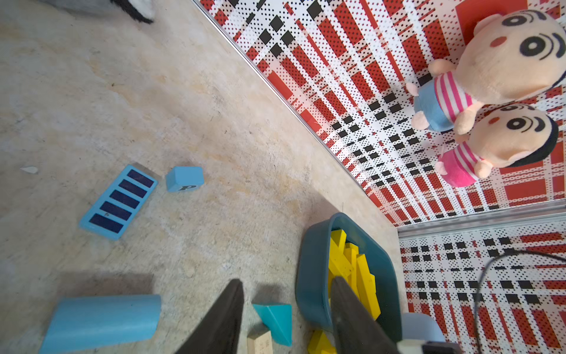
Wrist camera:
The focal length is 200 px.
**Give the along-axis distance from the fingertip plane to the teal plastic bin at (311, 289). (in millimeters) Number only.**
111

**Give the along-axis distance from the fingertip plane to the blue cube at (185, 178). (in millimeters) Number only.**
118

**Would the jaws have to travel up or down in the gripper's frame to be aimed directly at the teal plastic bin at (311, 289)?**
down

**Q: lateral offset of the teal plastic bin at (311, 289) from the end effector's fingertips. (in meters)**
right 0.034

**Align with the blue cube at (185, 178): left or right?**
left

